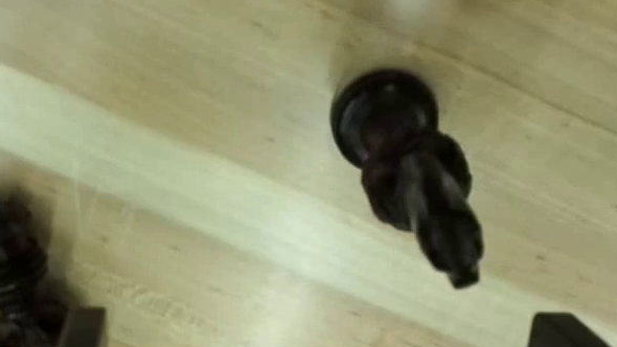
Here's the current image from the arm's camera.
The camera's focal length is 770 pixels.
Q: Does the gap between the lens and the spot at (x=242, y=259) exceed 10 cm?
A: yes
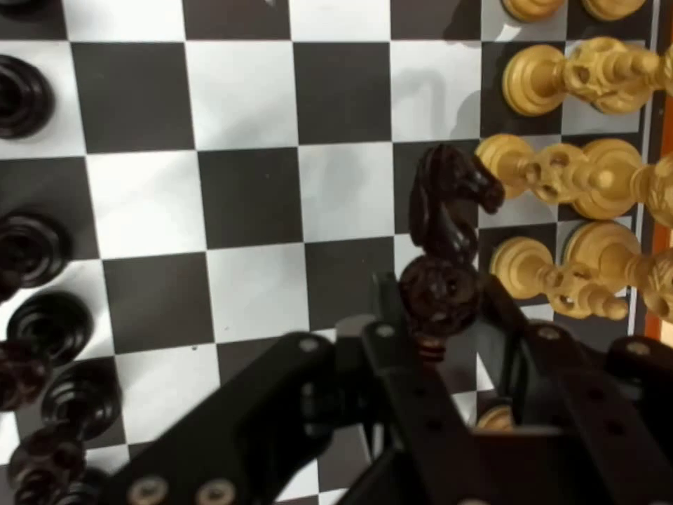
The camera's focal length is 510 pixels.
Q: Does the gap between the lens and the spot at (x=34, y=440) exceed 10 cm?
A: yes
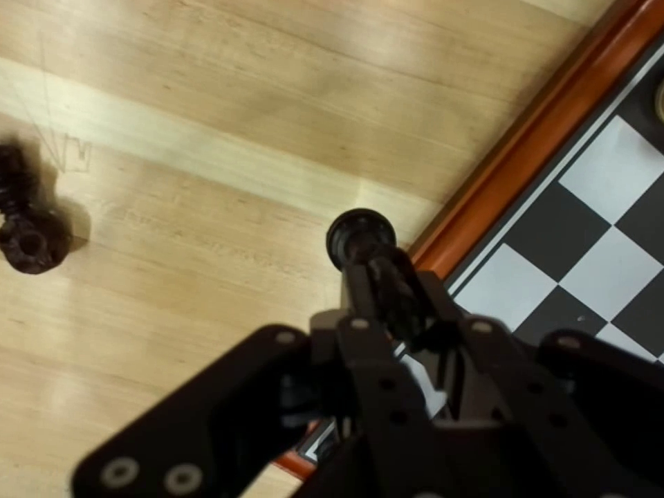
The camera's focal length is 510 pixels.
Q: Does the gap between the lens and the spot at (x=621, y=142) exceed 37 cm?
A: no
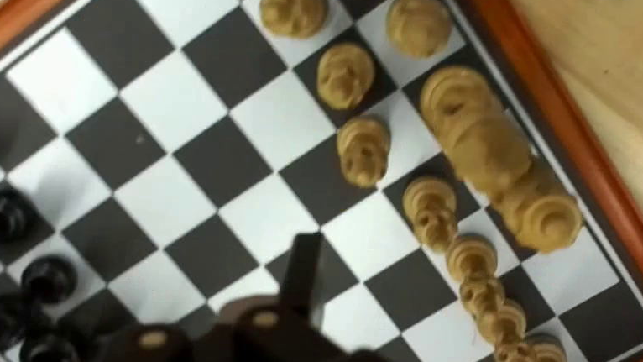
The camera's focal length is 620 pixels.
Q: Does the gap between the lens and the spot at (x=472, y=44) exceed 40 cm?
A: no
